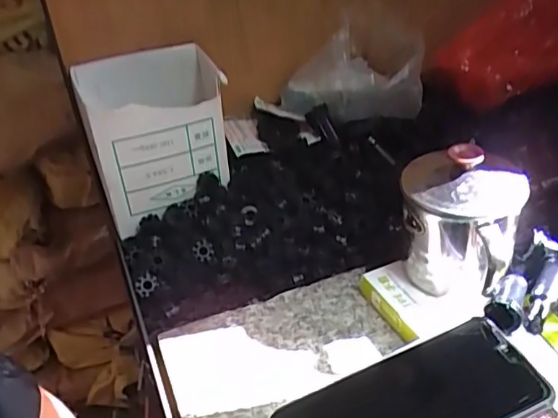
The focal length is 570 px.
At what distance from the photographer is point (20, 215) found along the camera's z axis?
0.996 metres

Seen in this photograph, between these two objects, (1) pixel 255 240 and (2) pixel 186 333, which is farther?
(1) pixel 255 240

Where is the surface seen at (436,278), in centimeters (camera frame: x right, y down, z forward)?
(11.4, 5.1, 41.6)

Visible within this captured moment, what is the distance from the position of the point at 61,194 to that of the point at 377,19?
2.425ft

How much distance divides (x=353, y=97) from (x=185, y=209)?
19.4 centimetres

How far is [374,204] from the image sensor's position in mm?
510

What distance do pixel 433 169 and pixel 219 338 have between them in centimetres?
20.0

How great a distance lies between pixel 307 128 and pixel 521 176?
9.23 inches

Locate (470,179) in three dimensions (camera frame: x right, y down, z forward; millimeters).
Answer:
(126, -20, 378)

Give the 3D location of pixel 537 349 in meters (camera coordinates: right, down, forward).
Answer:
(0.166, 0.091, 0.368)

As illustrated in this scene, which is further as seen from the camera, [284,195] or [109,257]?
[109,257]

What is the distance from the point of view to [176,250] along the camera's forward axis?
503mm

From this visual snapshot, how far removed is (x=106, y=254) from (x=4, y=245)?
0.183 metres

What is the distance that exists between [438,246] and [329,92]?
24.3 centimetres

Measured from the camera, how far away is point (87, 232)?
1.104 meters

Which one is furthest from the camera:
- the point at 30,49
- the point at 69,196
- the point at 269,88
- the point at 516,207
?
the point at 69,196

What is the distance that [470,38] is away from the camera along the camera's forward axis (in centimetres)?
59.3

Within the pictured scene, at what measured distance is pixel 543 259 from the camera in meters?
0.403

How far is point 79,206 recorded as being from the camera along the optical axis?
1.114m

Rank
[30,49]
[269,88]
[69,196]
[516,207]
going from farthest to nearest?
[69,196]
[30,49]
[269,88]
[516,207]

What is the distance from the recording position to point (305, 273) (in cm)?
48.7

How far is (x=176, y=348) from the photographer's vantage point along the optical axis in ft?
1.386

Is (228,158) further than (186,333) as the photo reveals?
Yes
